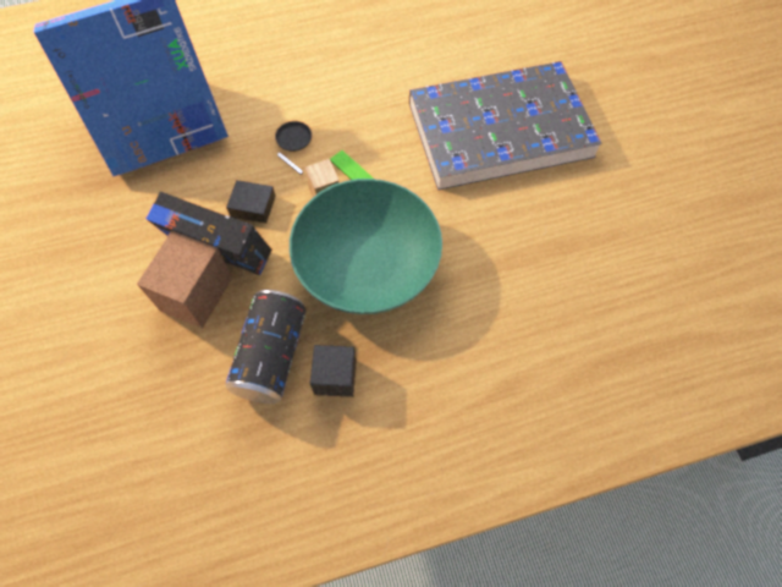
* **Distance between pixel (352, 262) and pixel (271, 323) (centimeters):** 15.5
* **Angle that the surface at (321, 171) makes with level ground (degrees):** 0
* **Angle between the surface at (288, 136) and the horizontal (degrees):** 1
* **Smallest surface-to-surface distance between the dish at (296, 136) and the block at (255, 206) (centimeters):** 7.5
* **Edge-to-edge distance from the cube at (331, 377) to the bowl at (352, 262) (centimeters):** 4.1
